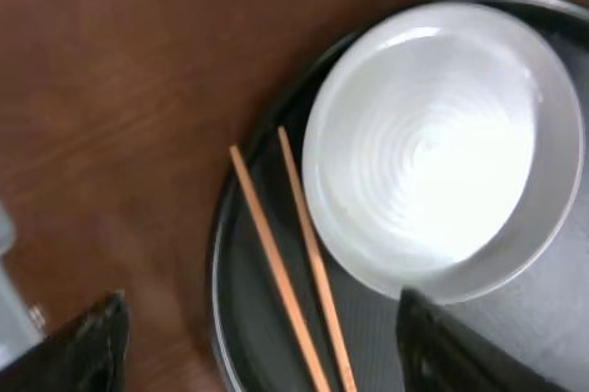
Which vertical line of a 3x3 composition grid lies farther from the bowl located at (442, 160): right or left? Left.
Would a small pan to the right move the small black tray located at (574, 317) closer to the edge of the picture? No.
